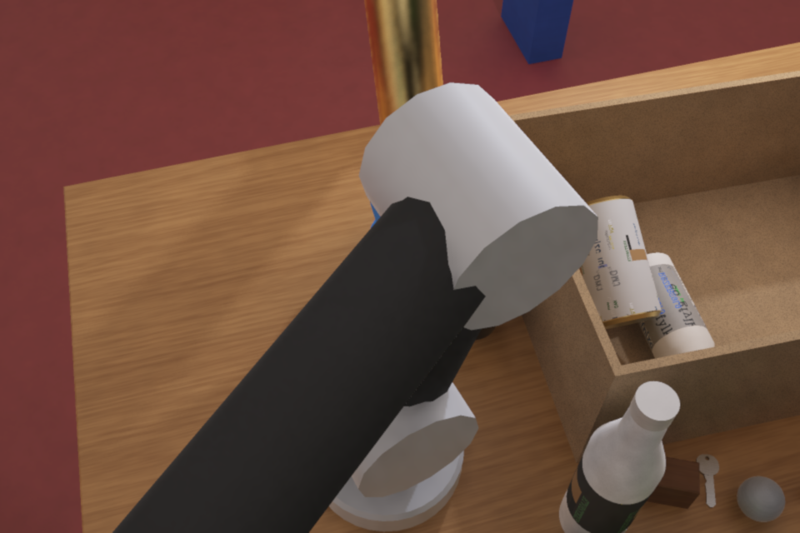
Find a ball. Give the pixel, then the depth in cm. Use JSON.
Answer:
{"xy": [761, 499], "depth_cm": 71.7}

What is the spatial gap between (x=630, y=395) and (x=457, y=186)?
0.965ft

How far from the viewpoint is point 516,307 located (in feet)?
1.75

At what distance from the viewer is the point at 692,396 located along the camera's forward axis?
0.70 meters

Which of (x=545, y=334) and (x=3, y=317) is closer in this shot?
(x=545, y=334)

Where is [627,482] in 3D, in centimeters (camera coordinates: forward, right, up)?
(61.0, 17.0, -16.2)

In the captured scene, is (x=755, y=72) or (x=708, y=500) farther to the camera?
(x=755, y=72)

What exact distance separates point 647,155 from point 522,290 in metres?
0.45

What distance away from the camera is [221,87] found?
215.4cm

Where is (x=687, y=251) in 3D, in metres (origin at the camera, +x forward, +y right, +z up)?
(0.923, 0.325, 0.016)

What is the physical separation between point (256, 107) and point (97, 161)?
414mm

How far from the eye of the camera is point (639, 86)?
1093mm

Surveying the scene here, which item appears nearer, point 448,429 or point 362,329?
point 362,329

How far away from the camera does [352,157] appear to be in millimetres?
1012

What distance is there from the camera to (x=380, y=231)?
0.49 m

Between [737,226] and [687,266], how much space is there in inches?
3.54

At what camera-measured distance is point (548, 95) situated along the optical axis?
1.08m

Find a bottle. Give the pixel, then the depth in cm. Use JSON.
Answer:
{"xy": [621, 465], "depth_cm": 60.4}

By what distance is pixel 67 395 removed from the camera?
1616mm
